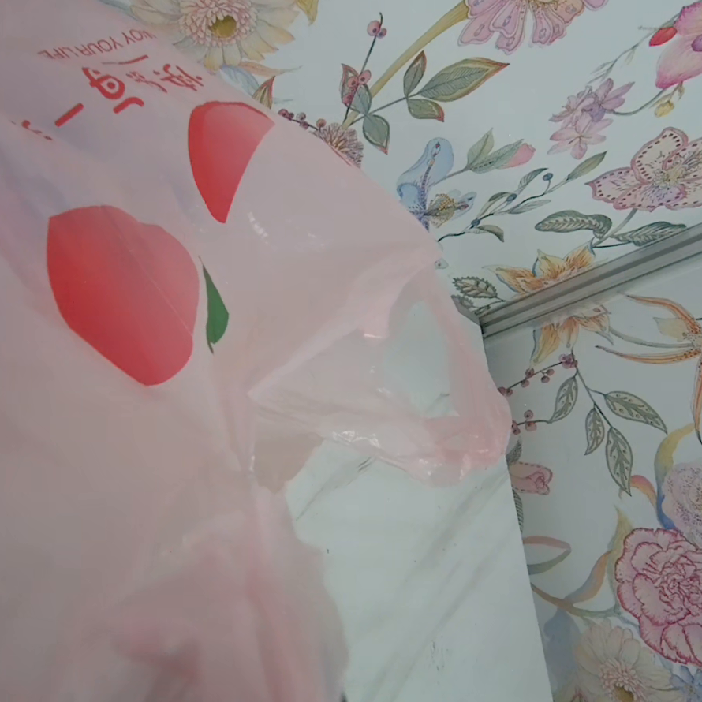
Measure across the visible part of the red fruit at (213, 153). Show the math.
Physical size ≈ 2.5 cm
Edges: (187, 141), (245, 169)
Size in pixels = √((245 − 187)² + (169 − 141)²) = 64 px
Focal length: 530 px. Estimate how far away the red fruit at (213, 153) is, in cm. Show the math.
Depth = focal length × physical size ÷ size in pixels = 530 × 2.5 ÷ 64 = 20.7 cm
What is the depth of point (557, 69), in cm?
52.9
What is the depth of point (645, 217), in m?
0.72
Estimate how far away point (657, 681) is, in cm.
67.8
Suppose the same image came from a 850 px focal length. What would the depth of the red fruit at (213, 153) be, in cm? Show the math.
Depth = focal length × physical size ÷ size in pixels = 850 × 2.5 ÷ 64 = 33.2 cm
